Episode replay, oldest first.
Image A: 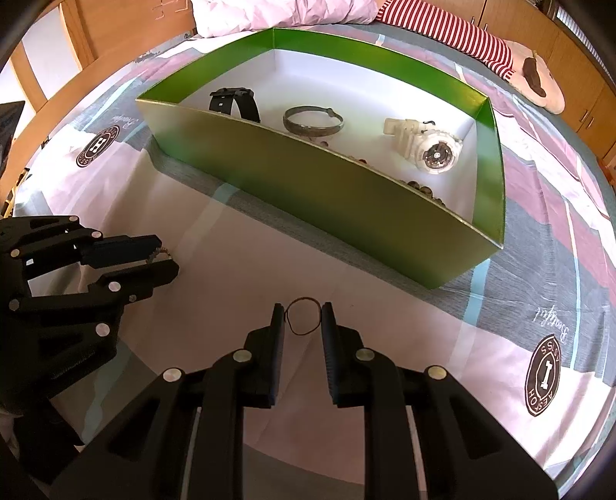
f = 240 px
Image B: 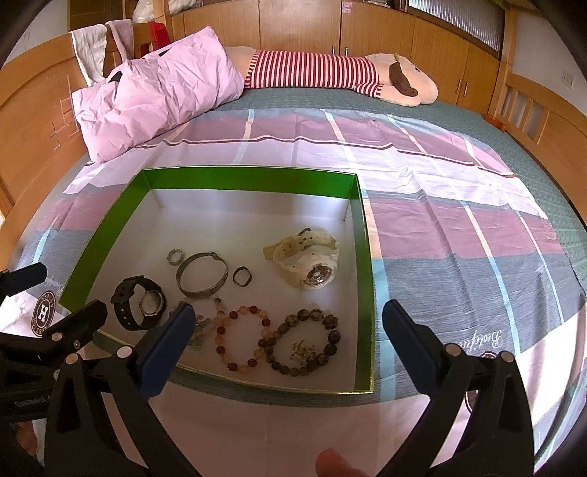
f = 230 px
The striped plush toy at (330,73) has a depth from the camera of 69.4 centimeters.
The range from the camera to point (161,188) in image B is 26.3 centimeters.
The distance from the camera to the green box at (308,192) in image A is 13.1 centimeters.
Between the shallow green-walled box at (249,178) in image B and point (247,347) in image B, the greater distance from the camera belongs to the shallow green-walled box at (249,178) in image B.
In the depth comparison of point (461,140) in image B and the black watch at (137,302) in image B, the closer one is the black watch at (137,302) in image B.
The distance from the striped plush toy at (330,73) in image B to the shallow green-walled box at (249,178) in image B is 75.7 centimeters.
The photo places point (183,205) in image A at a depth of 17.0 centimeters.
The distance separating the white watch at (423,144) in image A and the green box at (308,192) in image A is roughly 11.1 centimeters.
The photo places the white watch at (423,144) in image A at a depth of 15.9 centimeters.
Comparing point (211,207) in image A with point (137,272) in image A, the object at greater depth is point (211,207) in image A.
